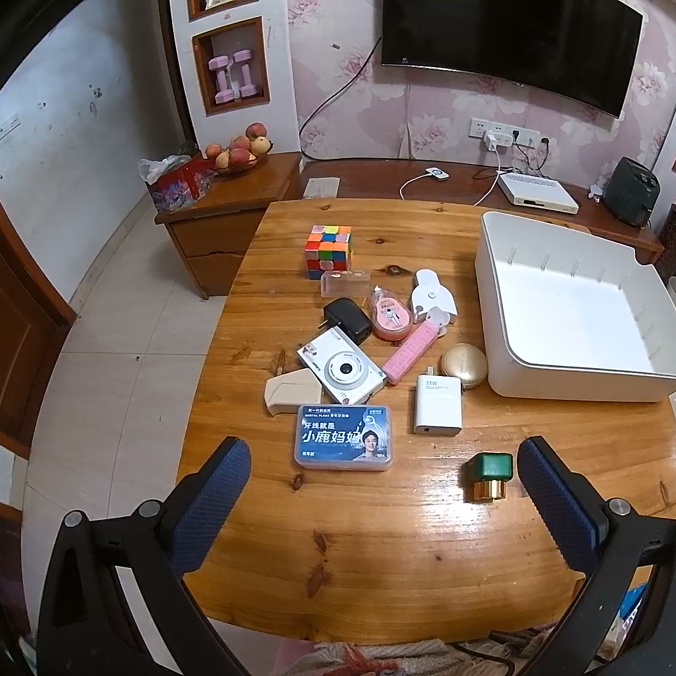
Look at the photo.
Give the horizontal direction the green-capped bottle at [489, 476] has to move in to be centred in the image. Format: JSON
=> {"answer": "left"}
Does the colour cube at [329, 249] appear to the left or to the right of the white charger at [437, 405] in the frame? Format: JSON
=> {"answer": "left"}
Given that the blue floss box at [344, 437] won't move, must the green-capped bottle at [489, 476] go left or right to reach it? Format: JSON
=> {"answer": "left"}
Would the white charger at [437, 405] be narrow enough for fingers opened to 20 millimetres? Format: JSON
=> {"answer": false}
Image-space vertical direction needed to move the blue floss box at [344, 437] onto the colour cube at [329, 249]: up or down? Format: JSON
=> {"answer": "up"}
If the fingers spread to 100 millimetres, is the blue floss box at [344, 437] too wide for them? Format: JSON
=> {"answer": false}
